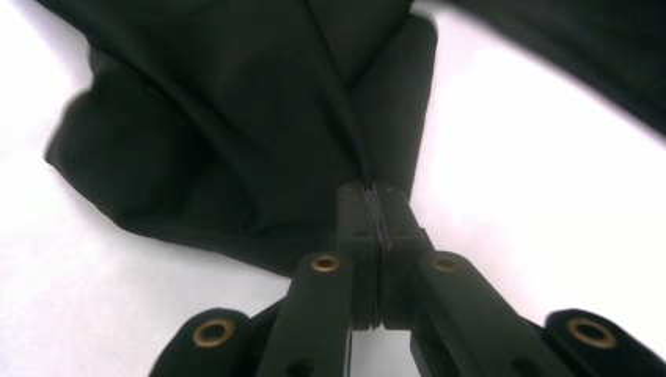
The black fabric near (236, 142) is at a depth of 4 inches.
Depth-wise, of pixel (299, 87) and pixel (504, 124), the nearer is pixel (299, 87).
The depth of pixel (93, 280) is 4 inches.
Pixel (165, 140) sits 4 inches from the camera.
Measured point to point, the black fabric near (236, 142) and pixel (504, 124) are 5 inches apart.
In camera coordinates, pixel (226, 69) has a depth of 5 inches.
